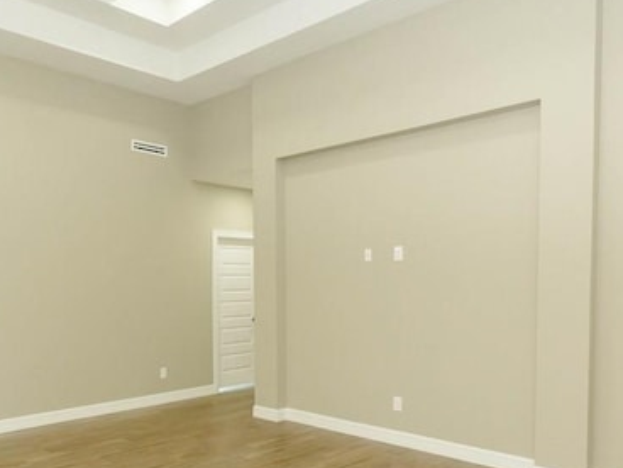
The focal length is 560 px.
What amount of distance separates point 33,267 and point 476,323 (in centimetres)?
403

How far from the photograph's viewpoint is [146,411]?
18.8 feet

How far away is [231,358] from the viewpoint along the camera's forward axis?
278 inches

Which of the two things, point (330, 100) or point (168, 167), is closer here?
point (330, 100)

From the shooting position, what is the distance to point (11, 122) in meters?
5.10

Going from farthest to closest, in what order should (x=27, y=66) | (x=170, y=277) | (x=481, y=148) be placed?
(x=170, y=277) > (x=27, y=66) > (x=481, y=148)

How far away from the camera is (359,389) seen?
499 cm

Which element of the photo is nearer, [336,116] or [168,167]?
[336,116]

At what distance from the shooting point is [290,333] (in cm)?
553

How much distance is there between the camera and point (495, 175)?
14.4 feet

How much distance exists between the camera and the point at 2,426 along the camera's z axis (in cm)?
471

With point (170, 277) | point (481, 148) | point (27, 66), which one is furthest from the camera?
point (170, 277)

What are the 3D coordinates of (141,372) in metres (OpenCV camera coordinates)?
(-1.90, 1.54, 5.94)

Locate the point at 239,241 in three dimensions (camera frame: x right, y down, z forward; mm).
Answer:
(-963, 108, 7350)

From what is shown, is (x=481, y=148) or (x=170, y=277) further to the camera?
(x=170, y=277)

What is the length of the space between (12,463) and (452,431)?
3.45 metres

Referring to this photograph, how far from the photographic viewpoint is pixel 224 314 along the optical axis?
699 cm

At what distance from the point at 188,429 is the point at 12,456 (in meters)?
1.57

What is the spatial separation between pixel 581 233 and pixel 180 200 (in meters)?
4.29

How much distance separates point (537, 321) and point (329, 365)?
194 centimetres

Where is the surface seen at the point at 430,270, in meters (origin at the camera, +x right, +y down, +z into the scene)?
(0.94, 0.31, 4.63)

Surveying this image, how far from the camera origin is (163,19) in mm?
5445

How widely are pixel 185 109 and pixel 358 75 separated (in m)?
2.60
